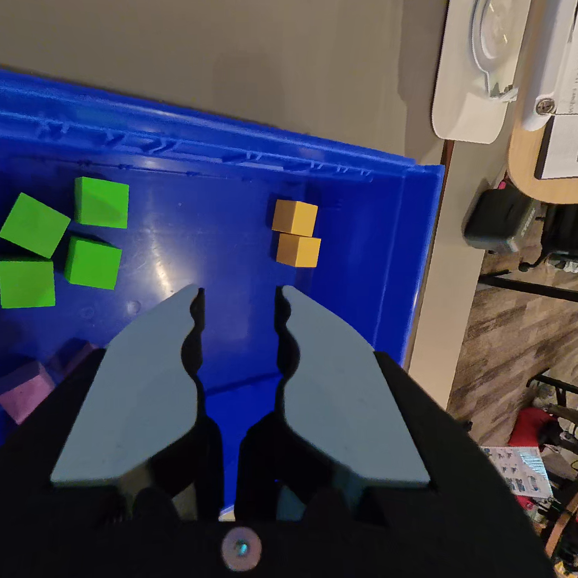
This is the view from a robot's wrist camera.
The straight-line distance between the beige tabletop at (142,15) and point (518,415) is 4771 mm.
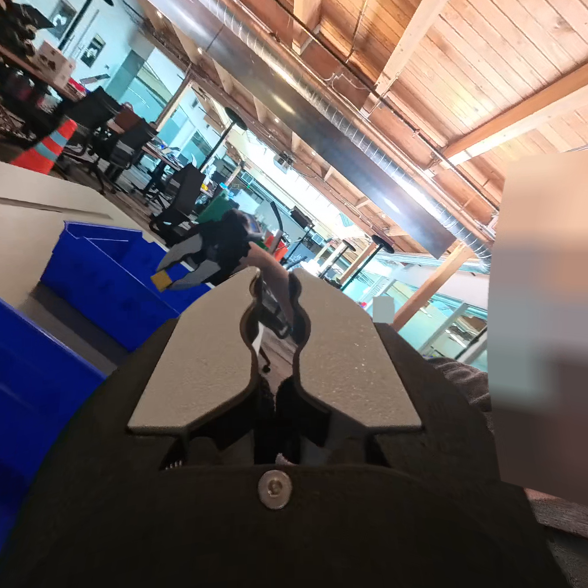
The straight-line distance between point (287,364) and point (321,438) is 3196 mm.
